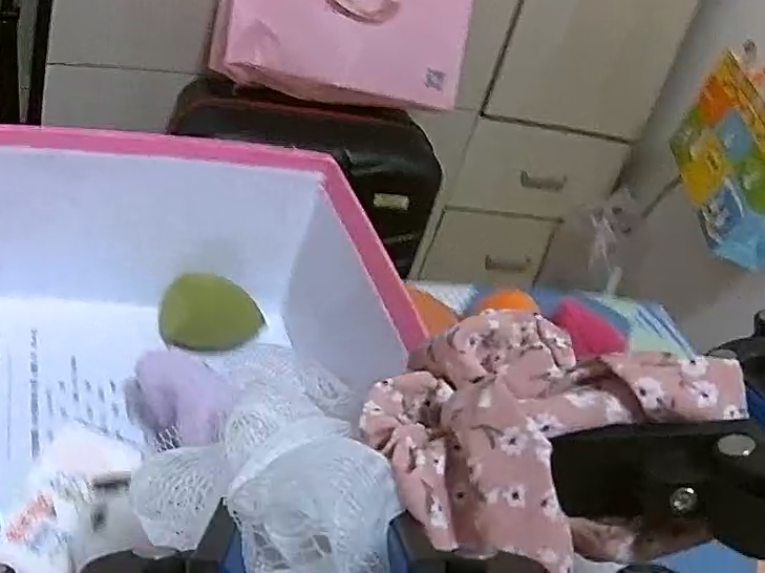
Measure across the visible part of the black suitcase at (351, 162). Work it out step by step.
Real size ≈ 34.8 cm
Edge pixels: (213, 77), (431, 211)
Size in the image = √((431 - 213)² + (211 - 77)²) = 256 px
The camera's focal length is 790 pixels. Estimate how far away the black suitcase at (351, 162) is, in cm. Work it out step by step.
Depth = focal length · real size / size in the image = 790 · 34.8 / 256 = 107.4 cm
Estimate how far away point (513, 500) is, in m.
0.14
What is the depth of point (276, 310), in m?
0.46
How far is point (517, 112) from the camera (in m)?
1.24
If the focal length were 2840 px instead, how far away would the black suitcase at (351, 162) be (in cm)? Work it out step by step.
Depth = focal length · real size / size in the image = 2840 · 34.8 / 256 = 386.1 cm
